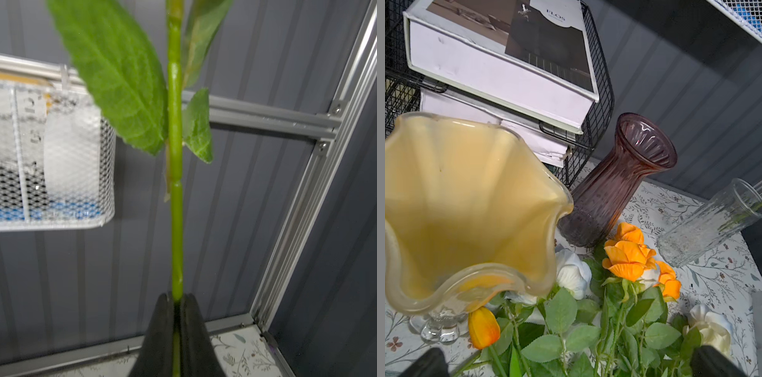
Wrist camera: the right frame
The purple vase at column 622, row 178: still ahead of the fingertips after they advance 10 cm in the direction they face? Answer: Yes
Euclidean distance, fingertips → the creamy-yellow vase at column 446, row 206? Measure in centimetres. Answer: Roughly 18.7 cm
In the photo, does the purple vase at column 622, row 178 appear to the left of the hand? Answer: No
